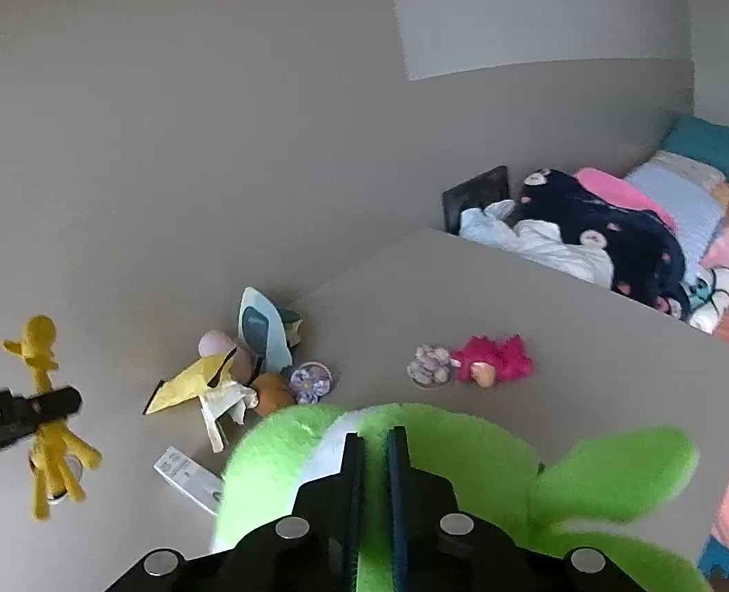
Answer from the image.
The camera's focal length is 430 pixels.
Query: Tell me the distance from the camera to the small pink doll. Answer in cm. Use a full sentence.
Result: The distance between the lens and the small pink doll is 33.0 cm.
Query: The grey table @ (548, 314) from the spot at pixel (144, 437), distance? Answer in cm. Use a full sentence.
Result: The direct distance between the grey table @ (548, 314) and the spot at pixel (144, 437) works out to 44.0 cm.
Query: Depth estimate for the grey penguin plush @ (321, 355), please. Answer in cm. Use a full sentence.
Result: I can't find the grey penguin plush in this picture.
